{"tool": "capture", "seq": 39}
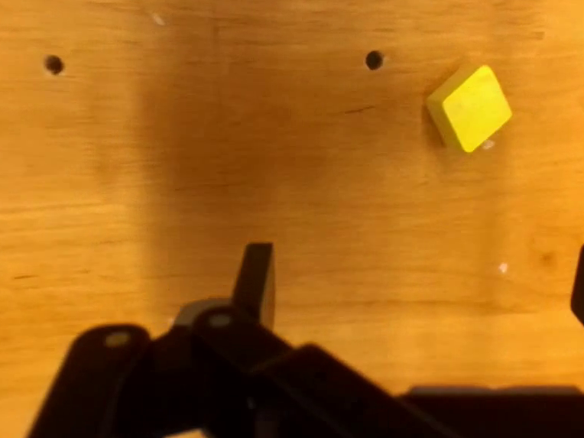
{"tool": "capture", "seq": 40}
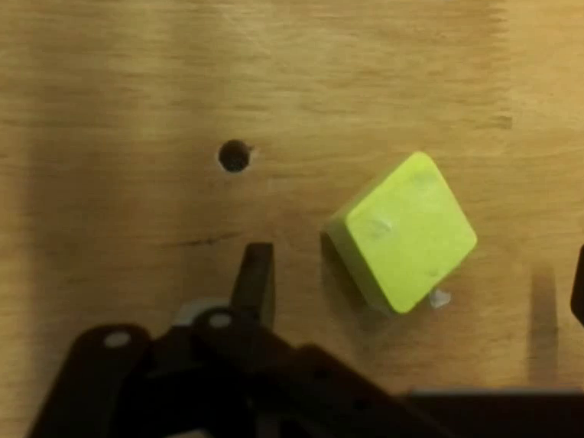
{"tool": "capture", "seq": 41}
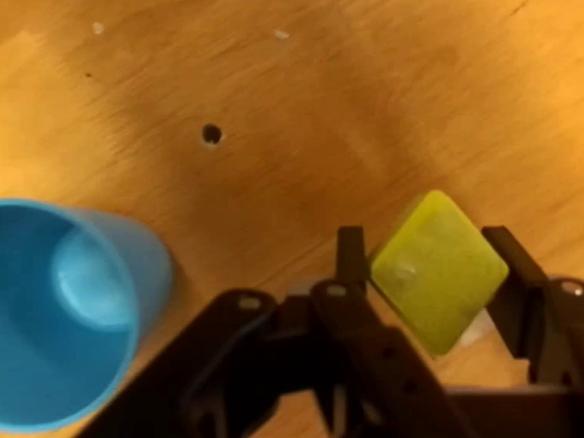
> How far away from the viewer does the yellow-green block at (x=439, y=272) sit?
I'd estimate 14.8cm.
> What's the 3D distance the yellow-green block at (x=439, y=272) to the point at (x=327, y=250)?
About 10.9cm.
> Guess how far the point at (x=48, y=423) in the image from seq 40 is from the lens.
8.8cm or so.
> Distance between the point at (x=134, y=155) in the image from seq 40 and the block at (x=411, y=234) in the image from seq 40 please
Somewhere around 8.3cm.
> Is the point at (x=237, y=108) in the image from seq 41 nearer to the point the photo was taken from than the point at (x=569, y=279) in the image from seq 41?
no
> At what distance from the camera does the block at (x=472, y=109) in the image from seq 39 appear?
26.5cm.
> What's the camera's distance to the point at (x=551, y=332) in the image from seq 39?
Depth: 31.8cm.
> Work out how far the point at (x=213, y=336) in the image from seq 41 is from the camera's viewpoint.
10.7cm.
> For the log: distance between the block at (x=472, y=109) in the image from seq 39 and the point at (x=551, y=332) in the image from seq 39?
Roughly 14.6cm.
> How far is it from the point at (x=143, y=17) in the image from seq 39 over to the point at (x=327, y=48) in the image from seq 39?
Approximately 9.2cm.
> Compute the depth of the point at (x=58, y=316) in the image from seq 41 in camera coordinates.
25.3cm or so.
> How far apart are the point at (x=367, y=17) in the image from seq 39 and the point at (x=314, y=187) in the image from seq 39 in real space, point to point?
Estimated: 9.1cm.
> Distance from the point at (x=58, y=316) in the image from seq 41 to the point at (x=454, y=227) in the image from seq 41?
Around 18.4cm.
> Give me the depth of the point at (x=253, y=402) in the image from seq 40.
That's 9.6cm.
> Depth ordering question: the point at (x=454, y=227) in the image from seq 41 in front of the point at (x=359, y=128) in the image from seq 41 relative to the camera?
yes
